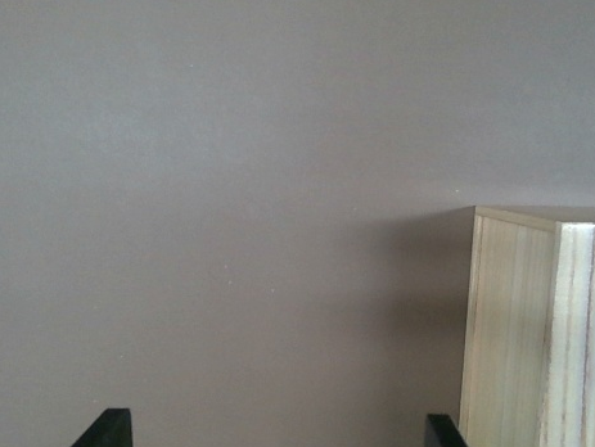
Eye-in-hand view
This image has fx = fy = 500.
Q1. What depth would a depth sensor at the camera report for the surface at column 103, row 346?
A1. 634 millimetres

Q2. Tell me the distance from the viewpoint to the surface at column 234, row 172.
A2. 614 millimetres

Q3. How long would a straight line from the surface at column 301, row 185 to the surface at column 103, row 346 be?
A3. 325 millimetres

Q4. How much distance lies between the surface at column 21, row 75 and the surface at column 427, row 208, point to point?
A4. 513 millimetres

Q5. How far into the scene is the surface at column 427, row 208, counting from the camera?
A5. 615 millimetres

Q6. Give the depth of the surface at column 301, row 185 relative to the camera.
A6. 614 millimetres

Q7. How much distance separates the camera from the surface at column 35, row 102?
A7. 609 millimetres

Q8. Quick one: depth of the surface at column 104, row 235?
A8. 622 millimetres

